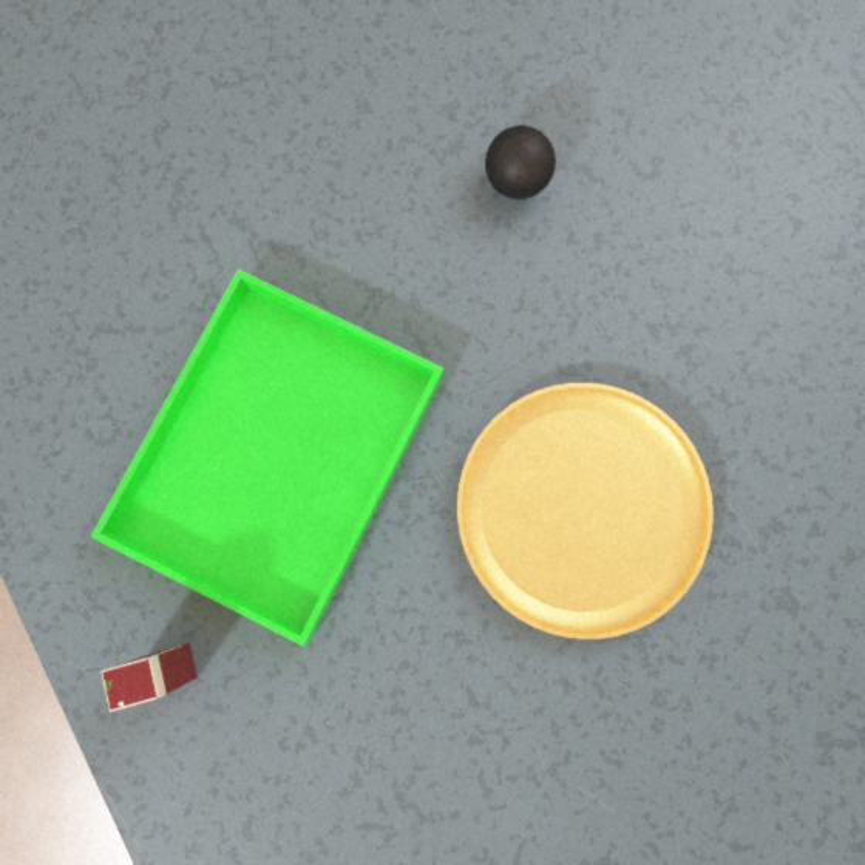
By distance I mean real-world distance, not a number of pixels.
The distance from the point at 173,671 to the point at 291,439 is 0.134 m.
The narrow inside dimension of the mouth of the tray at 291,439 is 0.119 m.
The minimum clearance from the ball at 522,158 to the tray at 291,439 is 0.106 m.
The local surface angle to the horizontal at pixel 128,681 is 0 deg.
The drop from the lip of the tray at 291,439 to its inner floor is 0.017 m.
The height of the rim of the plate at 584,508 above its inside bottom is 0.009 m.
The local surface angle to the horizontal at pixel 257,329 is 0 deg.
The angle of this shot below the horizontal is 82 deg.
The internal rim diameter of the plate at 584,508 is 0.132 m.
